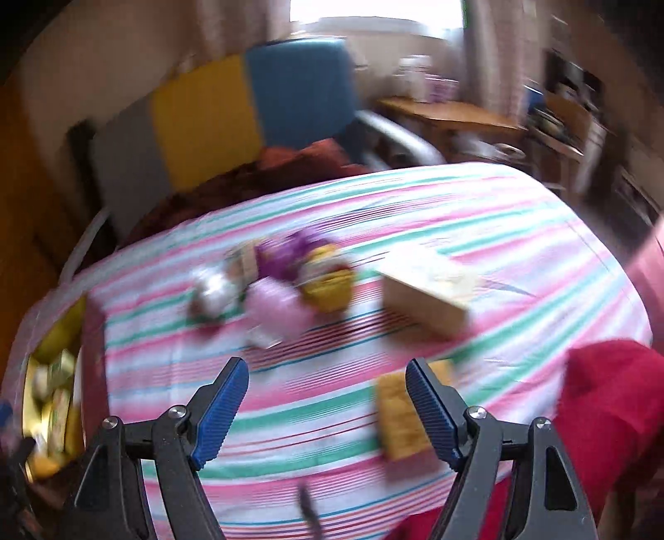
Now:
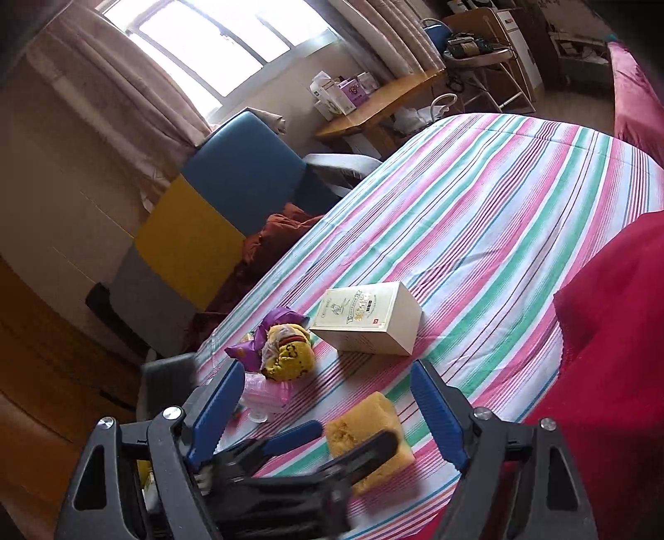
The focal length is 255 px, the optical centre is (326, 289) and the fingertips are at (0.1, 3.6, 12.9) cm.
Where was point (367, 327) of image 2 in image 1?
[447, 297]
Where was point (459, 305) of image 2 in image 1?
[499, 319]
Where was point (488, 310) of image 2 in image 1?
[520, 334]
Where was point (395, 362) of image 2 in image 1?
[436, 339]
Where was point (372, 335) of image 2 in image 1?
[444, 307]
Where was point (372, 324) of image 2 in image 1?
[455, 297]
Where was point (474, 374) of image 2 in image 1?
[501, 376]
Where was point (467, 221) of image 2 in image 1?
[516, 260]
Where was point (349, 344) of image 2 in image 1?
[404, 303]
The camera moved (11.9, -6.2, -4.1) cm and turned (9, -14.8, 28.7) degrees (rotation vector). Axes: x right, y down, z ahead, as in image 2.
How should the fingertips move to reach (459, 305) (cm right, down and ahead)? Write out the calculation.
In image 1: (499, 319)
Lens distortion: too large to triangulate
Depth by eye ≈ 22.0 cm
Right of the camera ≈ 12.7 cm
Down from the camera ≈ 1.5 cm
From the fingertips = (right, down, depth) - fingertips = (12.7, 1.5, 22.0) - (0.1, 3.6, 12.9) = (12.6, -2.1, 9.1) cm
Between the fingers? no
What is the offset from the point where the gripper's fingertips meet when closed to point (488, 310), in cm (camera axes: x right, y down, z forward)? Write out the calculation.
In image 1: (520, 334)
Lens distortion: too large to triangulate
Depth by eye ≈ 19.6 cm
Right of the camera ≈ 14.6 cm
Down from the camera ≈ 1.9 cm
From the fingertips = (right, down, depth) - fingertips = (14.6, 1.9, 19.6) - (0.1, 3.6, 12.9) = (14.5, -1.7, 6.7) cm
Between the fingers? no
